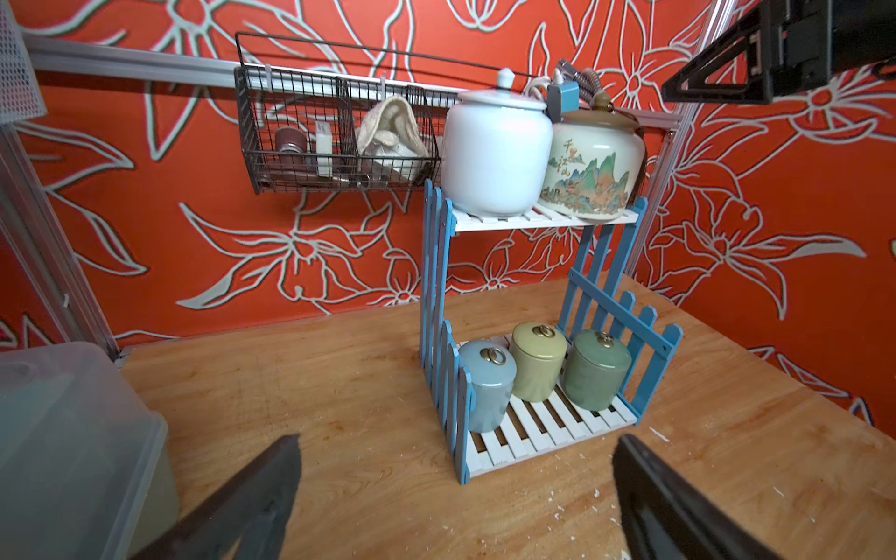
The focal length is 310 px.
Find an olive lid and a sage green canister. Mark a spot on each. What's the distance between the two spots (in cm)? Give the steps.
Olive lid: pixel (539, 339), depth: about 45.1 cm
Sage green canister: pixel (598, 362), depth: about 43.7 cm
Offset across the image: about 8.3 cm
Depth offset = 45.1 - 43.7 = 1.4 cm
Total distance = sqrt(offset across the image^2 + depth offset^2) = sqrt(8.3^2 + 1.4^2) = 8.4 cm
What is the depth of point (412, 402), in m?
0.472
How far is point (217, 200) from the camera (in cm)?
48.9
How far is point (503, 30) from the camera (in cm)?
55.1
